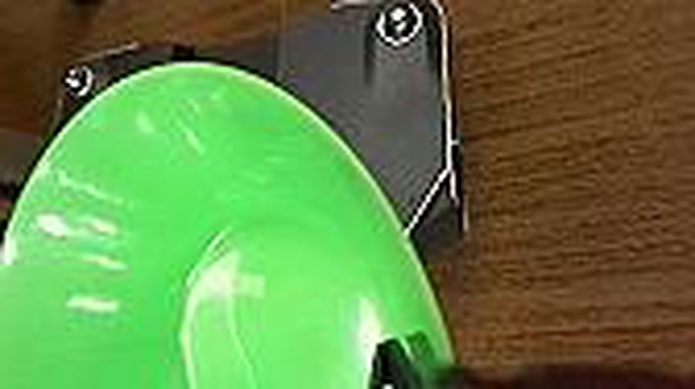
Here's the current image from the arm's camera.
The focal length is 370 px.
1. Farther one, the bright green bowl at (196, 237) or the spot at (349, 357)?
the bright green bowl at (196, 237)
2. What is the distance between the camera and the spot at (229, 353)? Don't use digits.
eighteen centimetres
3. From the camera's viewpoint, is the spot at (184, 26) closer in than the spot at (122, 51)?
no
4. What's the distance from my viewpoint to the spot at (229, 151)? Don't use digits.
eighteen centimetres
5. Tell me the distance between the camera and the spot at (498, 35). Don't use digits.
fifty-five centimetres
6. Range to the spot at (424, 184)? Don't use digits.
forty-four centimetres
